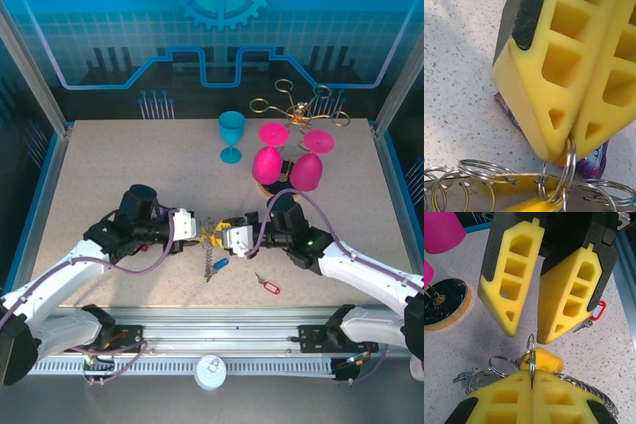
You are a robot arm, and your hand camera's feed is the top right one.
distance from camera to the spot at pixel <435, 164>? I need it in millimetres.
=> 288 millimetres
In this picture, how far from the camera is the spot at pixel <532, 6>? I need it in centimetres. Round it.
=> 9 centimetres
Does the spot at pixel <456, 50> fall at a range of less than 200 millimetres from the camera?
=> no
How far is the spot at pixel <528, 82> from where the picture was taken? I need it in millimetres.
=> 89 millimetres
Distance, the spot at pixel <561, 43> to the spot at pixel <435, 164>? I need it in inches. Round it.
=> 9 inches
